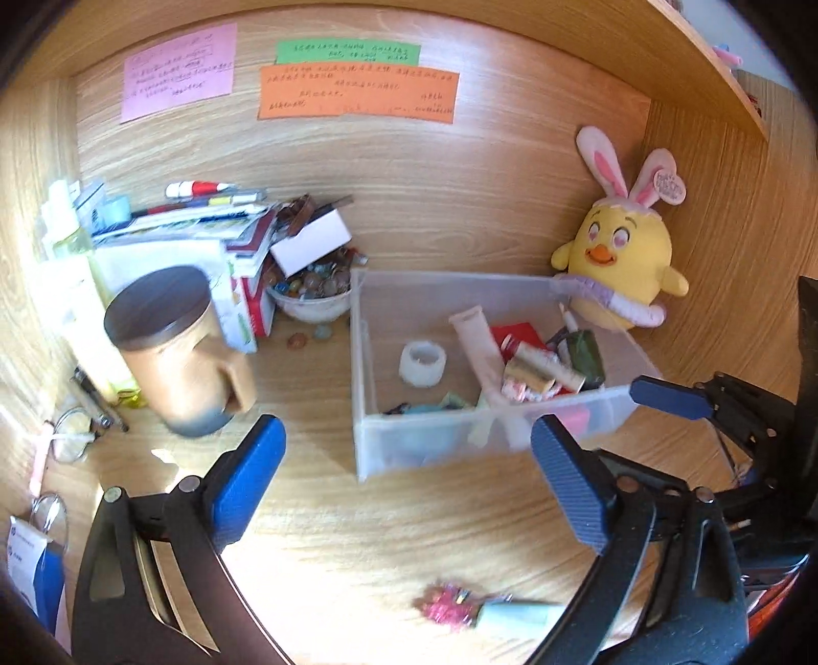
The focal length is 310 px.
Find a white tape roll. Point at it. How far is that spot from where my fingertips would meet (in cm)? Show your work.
Where the fingertips would meet: at (408, 413), depth ~ 13.1 cm
White tape roll: at (422, 362), depth ~ 28.3 cm
Forward = object depth - fingertip depth = 28.3 - 13.1 = 15.2 cm
Right of the fingertips ~ 1.2 cm
Down from the fingertips ~ -0.6 cm
Distance = sqrt(forward**2 + right**2 + down**2) = sqrt(15.2**2 + 1.2**2 + (-0.6)**2) = 15.3 cm
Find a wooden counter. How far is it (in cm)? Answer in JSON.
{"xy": [409, 522], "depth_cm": 18.7}
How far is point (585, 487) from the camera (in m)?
0.07
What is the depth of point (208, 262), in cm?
19.7
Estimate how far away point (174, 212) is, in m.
0.21
